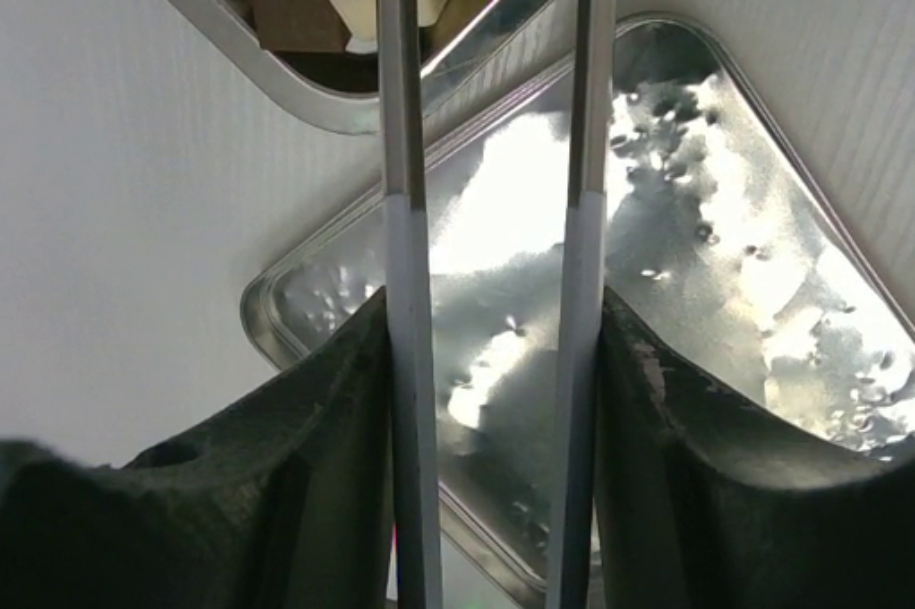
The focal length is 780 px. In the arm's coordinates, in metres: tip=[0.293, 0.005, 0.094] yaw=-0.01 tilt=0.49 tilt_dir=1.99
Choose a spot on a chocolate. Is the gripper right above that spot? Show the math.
Chocolate: pixel (296, 22)
Going straight down, the gripper lands at: (560, 147)
Gap right in the image ~ -0.067 m
Gap up in the image ~ 0.036 m
Image right, in the arm's axes = (cos(yaw), sin(yaw)) = (cos(-0.01), sin(-0.01)) = (1.000, -0.010)
Image up, in the arm's axes = (-sin(yaw), cos(yaw)) = (0.010, 1.000)
Move = gap right * image right + gap up * image up = -0.067 * (1.000, -0.010) + 0.036 * (0.010, 1.000) = (-0.067, 0.037) m
New position = tip + move = (0.293, 0.005) + (-0.067, 0.037) = (0.226, 0.042) m
Length of the move = sqrt((-0.067)**2 + 0.037**2) = 0.077 m
Lined up (within 0.02 m)? 0.077 >= 0.02, so no
